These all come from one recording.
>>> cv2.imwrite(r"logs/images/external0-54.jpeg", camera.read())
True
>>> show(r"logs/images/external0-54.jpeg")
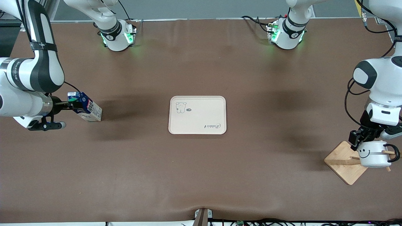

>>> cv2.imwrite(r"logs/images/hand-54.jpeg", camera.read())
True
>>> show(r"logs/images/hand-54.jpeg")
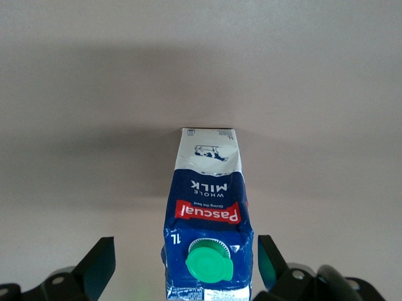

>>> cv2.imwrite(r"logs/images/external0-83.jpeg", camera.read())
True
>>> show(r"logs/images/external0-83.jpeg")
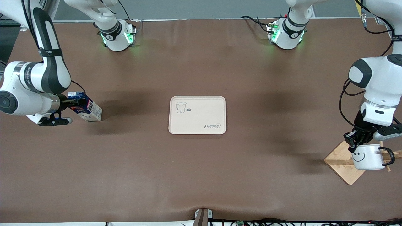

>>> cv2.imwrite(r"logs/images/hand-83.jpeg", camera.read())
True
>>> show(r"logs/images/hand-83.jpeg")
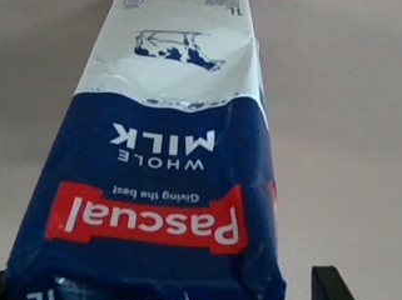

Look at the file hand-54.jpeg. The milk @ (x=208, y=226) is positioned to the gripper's right.
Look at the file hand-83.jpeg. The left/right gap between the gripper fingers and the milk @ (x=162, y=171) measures 1mm left.
